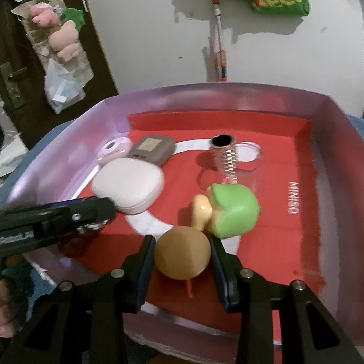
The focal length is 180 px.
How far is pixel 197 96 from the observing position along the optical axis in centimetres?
20.3

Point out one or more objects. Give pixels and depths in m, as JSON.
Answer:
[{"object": "red floor", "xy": [283, 162], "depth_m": 0.163}]

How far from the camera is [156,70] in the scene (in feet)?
3.372

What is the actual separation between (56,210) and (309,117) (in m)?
0.254

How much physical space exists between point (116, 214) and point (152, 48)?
1162 mm

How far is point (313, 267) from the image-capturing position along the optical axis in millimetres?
89

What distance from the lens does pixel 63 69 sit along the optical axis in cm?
61.8

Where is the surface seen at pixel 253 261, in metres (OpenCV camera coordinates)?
(0.050, 0.054, 0.108)

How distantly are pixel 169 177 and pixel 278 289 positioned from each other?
0.146 m

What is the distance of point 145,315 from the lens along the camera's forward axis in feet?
0.311

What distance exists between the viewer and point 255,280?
0.068 metres

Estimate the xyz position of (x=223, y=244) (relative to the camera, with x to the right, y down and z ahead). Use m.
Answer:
(0.031, 0.045, 0.123)

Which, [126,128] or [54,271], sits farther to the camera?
[126,128]

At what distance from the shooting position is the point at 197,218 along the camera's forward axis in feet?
0.388

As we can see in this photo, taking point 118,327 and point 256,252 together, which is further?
point 256,252

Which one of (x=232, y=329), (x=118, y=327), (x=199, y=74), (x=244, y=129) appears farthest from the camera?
(x=199, y=74)

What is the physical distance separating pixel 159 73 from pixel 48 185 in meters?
1.126

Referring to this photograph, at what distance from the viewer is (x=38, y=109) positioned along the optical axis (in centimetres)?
61.2
